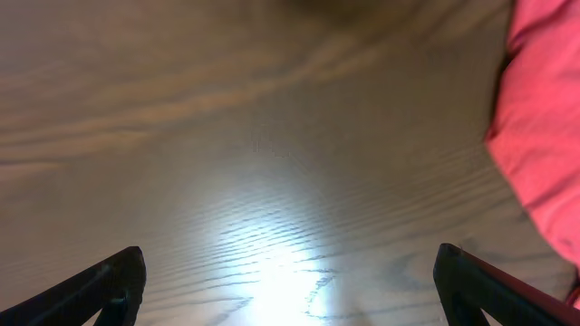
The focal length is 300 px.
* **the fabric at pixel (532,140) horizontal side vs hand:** right
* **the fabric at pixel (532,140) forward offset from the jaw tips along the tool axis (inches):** 6.7
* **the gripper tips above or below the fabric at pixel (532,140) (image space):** below
